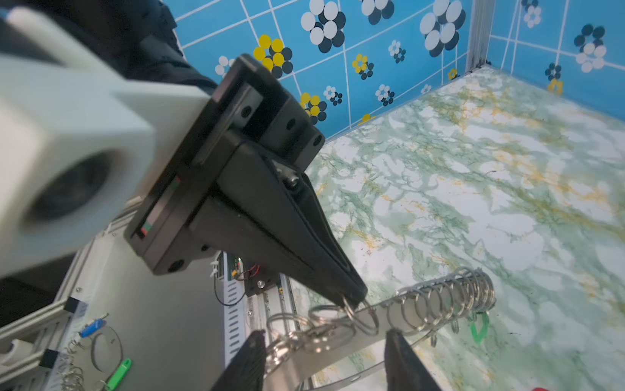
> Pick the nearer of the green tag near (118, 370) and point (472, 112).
The nearer one is the green tag near (118, 370).
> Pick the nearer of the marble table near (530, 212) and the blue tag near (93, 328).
The nearer one is the marble table.
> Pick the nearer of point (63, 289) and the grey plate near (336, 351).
The nearer one is the grey plate near (336, 351).
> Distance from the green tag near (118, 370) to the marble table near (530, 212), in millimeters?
~774 millimeters
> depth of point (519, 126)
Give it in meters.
The camera is 0.543 meters from point (519, 126).
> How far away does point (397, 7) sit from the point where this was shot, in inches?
Depth: 25.5 inches.
